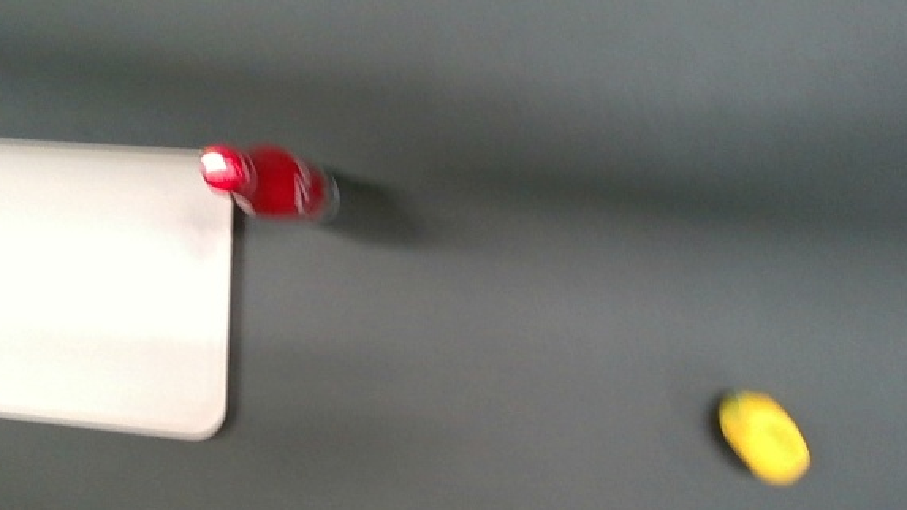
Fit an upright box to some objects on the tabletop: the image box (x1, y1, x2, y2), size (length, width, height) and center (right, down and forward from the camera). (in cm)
red bottle: [201, 144, 339, 220]; [4.9, 4.6, 18.4]; [-12.6, -5.1, 46.8] cm
yellow oval object: [717, 391, 810, 486]; [8.3, 5.2, 4.4]; [26.3, 15.5, 52.8] cm

